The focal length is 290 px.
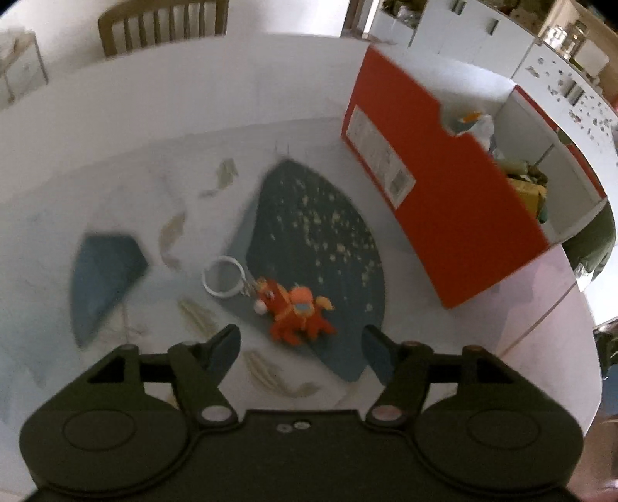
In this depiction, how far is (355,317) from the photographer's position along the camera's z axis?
18.6cm

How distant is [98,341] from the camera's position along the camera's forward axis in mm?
150

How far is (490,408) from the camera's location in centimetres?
5.2

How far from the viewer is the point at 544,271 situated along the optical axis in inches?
9.65

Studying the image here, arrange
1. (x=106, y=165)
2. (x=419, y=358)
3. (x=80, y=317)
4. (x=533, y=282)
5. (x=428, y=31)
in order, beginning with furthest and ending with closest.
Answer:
(x=428, y=31) → (x=533, y=282) → (x=106, y=165) → (x=80, y=317) → (x=419, y=358)

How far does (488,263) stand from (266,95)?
0.899ft

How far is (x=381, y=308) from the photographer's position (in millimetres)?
193

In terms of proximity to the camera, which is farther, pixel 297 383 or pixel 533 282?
pixel 533 282

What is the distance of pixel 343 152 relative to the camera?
0.255 meters

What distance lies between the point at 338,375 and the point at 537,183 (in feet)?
1.001

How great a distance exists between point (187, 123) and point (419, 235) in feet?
0.779

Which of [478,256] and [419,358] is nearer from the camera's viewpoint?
[419,358]

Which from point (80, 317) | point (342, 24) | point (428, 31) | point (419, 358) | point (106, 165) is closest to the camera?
point (419, 358)

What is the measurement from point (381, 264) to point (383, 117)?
4.60 inches

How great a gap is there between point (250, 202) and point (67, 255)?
0.159 metres

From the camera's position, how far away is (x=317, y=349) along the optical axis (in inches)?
6.78

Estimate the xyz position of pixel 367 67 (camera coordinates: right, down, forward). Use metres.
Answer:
(0.048, -0.155, 0.192)

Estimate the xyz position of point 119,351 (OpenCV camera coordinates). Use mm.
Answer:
(-65, 33, 77)

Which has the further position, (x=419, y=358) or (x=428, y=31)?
(x=428, y=31)

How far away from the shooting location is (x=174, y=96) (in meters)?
0.258

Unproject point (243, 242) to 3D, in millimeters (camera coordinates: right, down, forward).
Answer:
(-46, -10, 195)

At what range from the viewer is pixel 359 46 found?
402 mm

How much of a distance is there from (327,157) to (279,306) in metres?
0.145
